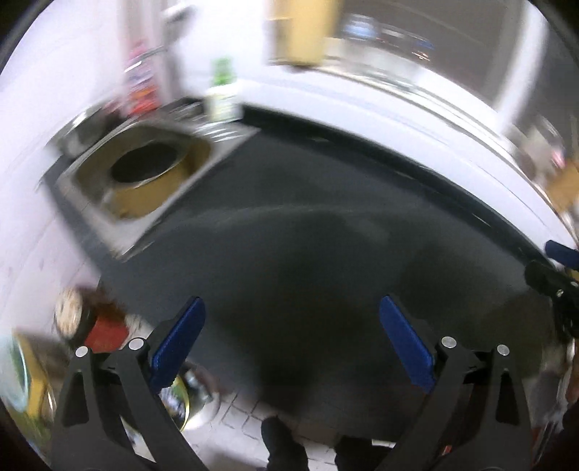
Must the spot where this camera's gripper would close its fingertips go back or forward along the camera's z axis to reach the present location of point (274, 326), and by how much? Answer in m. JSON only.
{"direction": "forward", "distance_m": 0.124}

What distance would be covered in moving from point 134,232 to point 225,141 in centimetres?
28.3

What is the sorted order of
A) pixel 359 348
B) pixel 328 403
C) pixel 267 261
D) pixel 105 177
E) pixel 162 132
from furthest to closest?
pixel 162 132 → pixel 105 177 → pixel 267 261 → pixel 359 348 → pixel 328 403

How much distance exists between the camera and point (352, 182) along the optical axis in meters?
0.421

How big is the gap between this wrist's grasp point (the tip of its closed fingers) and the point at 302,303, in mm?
155

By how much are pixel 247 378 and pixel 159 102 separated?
2.656 feet

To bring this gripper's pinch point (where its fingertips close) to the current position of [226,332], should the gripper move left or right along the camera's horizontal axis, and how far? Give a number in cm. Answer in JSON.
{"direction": "left", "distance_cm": 7.7}

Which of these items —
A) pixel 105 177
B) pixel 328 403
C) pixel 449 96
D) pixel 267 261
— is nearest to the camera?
pixel 328 403

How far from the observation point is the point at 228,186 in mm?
382

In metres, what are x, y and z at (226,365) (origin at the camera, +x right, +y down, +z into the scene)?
(-0.074, 0.152, 0.221)

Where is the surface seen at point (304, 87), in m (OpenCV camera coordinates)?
(0.033, -0.337, 0.425)

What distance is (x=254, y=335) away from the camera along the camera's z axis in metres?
0.246

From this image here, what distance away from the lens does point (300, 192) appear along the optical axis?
0.387m

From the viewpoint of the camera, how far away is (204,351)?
0.741 ft

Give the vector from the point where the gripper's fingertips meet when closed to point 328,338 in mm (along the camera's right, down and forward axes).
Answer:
(48, 92, 121)

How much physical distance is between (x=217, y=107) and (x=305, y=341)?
0.554 meters

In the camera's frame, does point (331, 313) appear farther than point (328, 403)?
Yes

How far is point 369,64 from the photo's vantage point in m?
0.373

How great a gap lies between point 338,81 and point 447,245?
0.403 meters

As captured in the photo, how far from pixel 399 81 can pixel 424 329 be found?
1.660 ft

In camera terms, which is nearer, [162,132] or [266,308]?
[266,308]

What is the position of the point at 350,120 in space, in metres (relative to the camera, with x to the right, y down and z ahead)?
(0.136, -0.262, 0.445)

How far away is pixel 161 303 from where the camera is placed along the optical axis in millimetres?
251

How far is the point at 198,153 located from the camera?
1.510 ft

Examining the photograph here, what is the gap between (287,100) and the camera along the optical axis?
1.542ft

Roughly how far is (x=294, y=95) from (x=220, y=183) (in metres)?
0.281

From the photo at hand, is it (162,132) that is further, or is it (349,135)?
(162,132)
